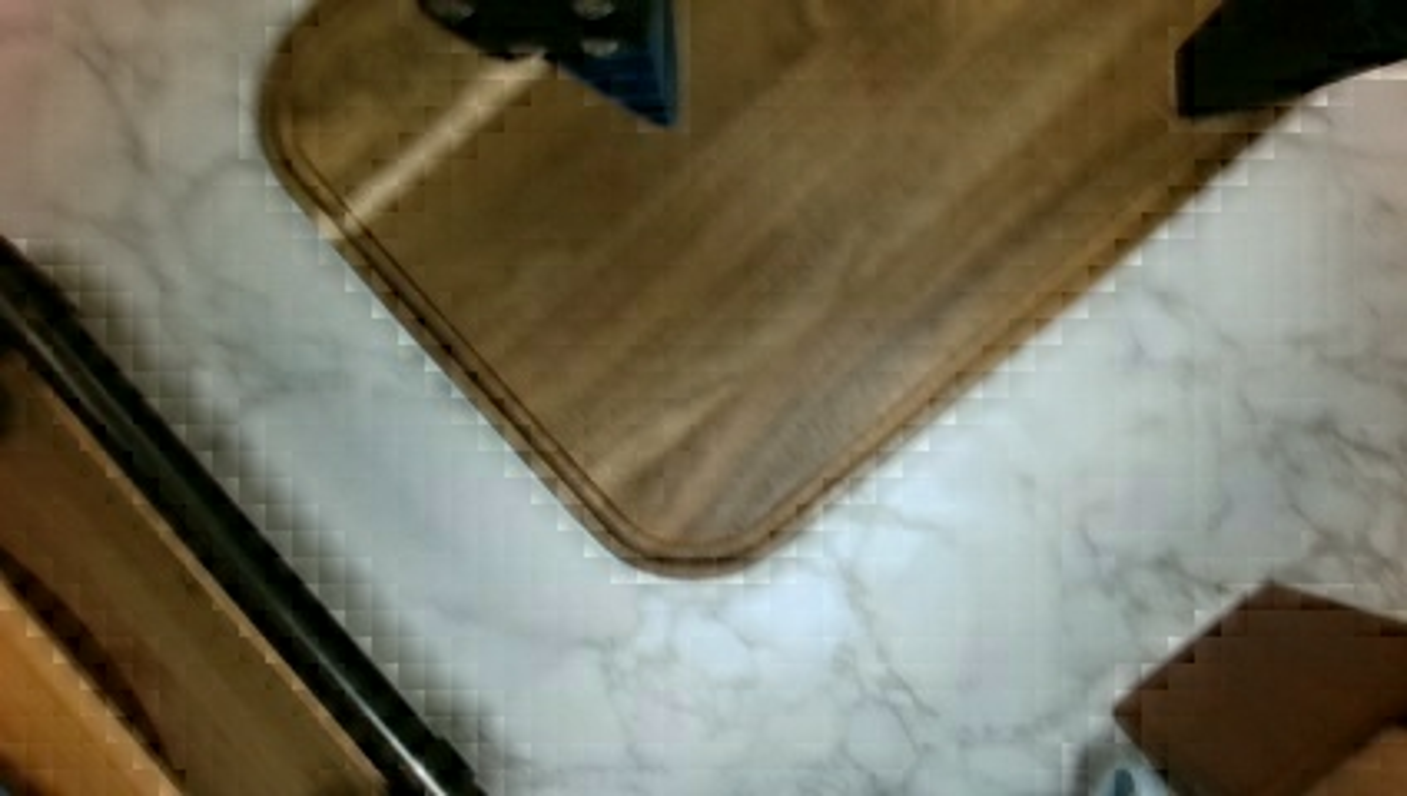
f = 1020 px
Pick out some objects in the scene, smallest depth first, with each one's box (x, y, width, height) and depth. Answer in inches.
1. brown box: [1115, 584, 292, 212], 14.2 in
2. wooden cutting board: [262, 0, 1012, 577], 16.7 in

